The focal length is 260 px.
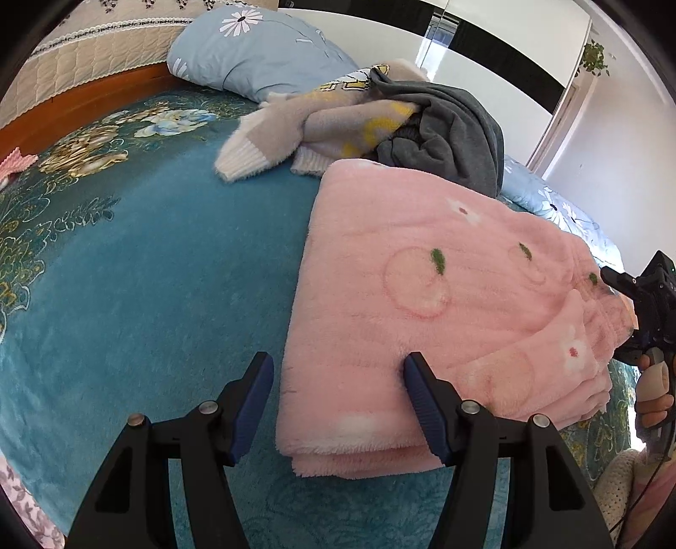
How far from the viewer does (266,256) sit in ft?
0.671

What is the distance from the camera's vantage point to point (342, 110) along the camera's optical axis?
265 millimetres

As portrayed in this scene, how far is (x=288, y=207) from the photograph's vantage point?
0.257 m

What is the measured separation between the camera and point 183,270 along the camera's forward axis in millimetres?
173

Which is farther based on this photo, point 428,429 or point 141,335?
point 141,335

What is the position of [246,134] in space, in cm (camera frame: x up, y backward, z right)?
(19.1, -26.2, -11.0)

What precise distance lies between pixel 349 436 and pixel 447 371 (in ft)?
0.195

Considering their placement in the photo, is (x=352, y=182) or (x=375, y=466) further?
(x=352, y=182)

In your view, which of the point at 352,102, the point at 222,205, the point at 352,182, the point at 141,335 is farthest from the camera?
the point at 352,102

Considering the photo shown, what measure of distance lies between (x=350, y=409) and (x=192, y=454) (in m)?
0.066

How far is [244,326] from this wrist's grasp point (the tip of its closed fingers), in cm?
6.7

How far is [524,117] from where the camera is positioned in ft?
3.816

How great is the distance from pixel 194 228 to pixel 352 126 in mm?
221

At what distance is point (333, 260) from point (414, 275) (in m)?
0.047

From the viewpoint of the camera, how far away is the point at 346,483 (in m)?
0.112

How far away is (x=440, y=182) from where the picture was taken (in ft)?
0.668

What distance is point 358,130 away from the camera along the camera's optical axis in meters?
0.280

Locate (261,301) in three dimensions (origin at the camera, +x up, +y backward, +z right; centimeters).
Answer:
(-0.7, -17.6, -5.2)

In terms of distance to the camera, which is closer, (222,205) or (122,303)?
(122,303)

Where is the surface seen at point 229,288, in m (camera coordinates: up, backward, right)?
(0.002, -0.175, -0.077)

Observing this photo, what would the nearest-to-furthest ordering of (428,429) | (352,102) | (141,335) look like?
(428,429)
(141,335)
(352,102)

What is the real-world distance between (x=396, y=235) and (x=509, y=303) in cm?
9.9

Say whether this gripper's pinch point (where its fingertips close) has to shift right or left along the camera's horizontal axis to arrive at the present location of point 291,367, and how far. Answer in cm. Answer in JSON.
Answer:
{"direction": "left", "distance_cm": 2.0}

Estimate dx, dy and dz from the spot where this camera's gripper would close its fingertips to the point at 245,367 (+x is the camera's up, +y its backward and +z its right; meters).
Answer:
(-0.011, -0.012, -0.054)

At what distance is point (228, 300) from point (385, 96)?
368 mm

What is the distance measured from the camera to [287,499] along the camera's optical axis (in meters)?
0.099

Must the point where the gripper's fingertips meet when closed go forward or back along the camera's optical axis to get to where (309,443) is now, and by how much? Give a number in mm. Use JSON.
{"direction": "back", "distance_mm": 39}
